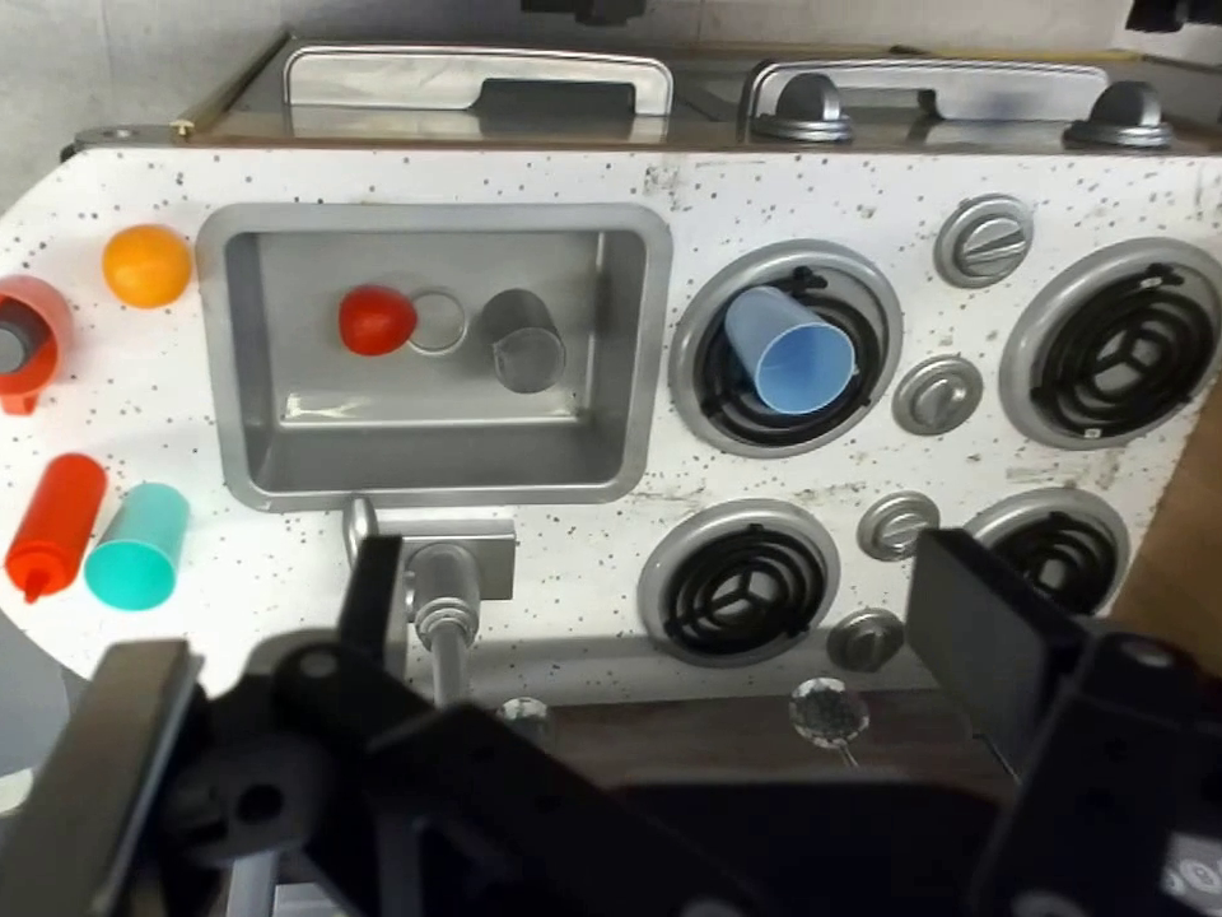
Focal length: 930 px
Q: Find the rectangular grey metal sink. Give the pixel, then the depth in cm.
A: (439, 217), 48 cm
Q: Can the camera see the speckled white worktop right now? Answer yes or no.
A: Yes.
